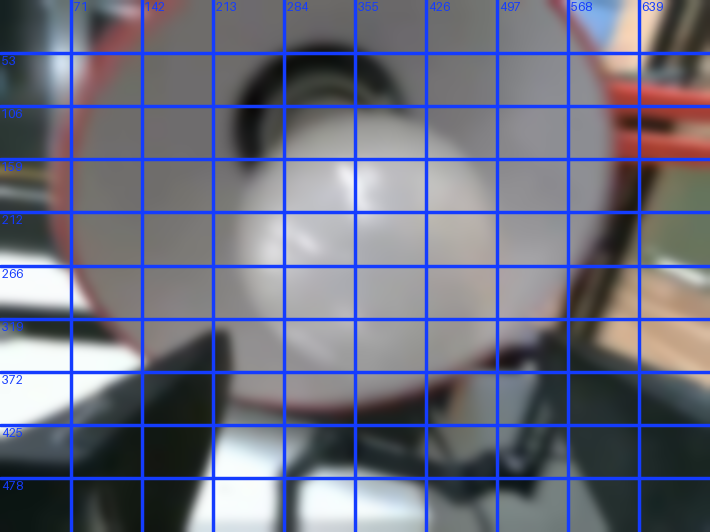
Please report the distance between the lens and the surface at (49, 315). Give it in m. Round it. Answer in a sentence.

I'd say 0.58 m.

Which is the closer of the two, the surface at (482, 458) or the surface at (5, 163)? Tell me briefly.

Looks like the surface at (482, 458).

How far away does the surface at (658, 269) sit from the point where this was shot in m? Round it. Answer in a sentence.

The surface at (658, 269) sits about 0.66 m away.

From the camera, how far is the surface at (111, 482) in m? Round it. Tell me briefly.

0.06 m or so.

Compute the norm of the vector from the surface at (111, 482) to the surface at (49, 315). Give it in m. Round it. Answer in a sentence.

My estimate is 0.63 m.

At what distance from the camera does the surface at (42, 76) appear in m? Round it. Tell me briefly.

Depth: 2.46 m.

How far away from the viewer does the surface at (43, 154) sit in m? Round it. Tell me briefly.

Estimated at 2.51 m.

